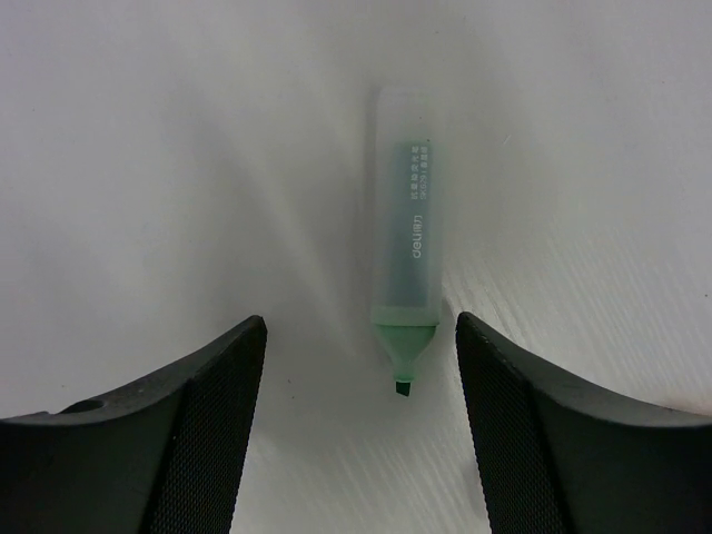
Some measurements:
**Teleop here, how wide is the pale mint pen so I can set the jaws?**
Roughly 22 millimeters

**Quick question, how long is the pale mint pen?**
Roughly 104 millimeters

**How far off is the pale mint pen from whoever took this picture?**
Roughly 146 millimeters

